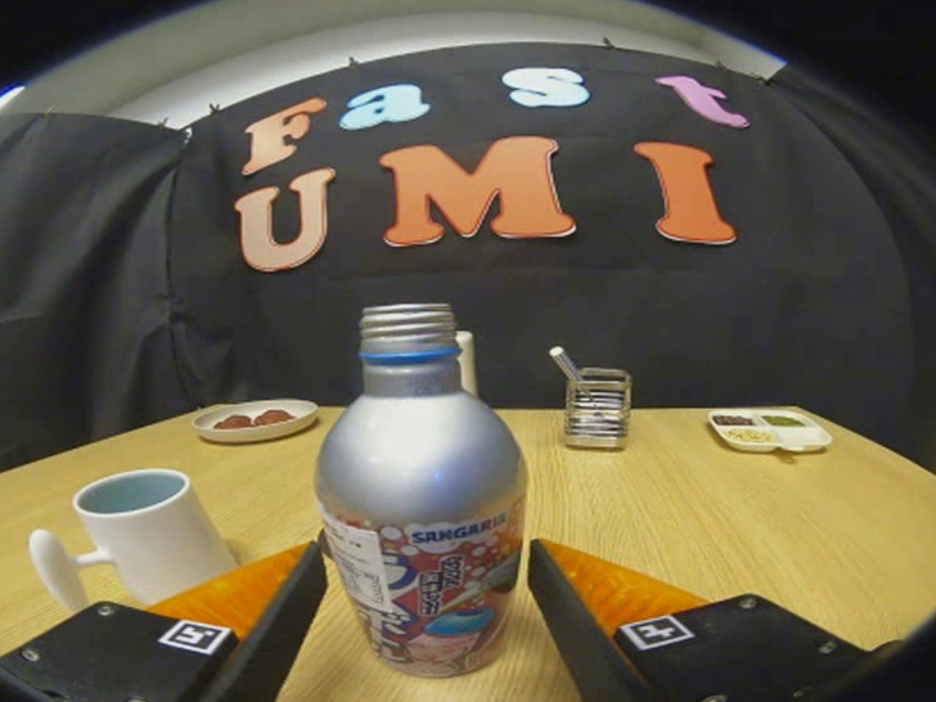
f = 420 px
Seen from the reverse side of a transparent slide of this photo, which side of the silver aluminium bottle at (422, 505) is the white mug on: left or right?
right

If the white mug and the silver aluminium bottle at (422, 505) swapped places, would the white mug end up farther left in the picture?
no

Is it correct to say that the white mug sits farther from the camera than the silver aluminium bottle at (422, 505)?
yes

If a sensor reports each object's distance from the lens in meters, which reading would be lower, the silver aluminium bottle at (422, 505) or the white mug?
the silver aluminium bottle

